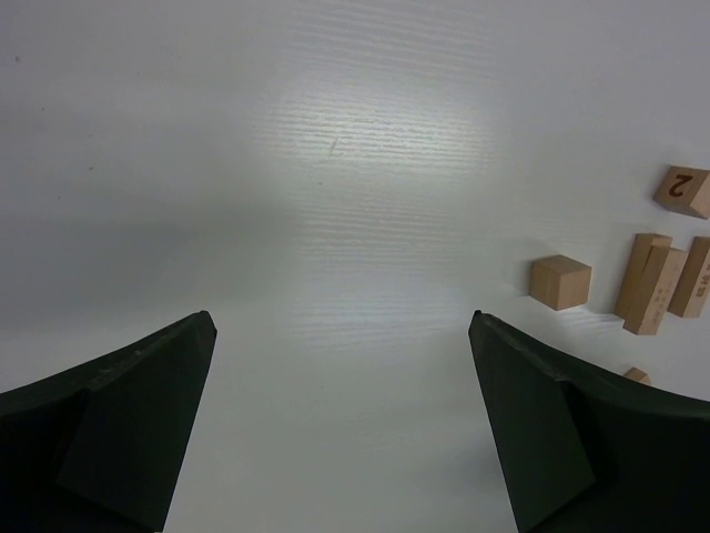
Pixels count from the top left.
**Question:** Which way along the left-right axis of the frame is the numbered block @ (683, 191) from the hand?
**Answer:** right

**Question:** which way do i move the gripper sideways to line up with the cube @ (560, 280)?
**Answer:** right

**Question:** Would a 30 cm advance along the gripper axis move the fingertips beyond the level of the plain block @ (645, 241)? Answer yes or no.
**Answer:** yes

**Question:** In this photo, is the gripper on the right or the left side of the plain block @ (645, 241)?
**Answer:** left

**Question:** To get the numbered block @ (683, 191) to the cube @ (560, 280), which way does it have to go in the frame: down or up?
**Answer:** down

